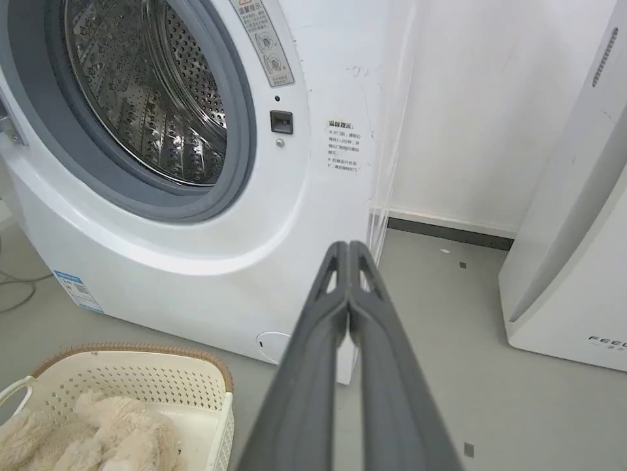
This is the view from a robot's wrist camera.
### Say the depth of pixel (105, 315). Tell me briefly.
About 74.5 centimetres.

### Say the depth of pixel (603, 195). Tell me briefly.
About 41.4 centimetres.

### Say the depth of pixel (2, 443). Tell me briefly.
About 41.3 centimetres.

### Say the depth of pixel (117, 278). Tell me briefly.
About 59.0 centimetres.

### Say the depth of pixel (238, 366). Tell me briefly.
About 63.1 centimetres.

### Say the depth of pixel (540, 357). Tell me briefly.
About 61.5 centimetres.

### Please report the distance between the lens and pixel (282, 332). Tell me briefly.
Looks like 52.6 centimetres.

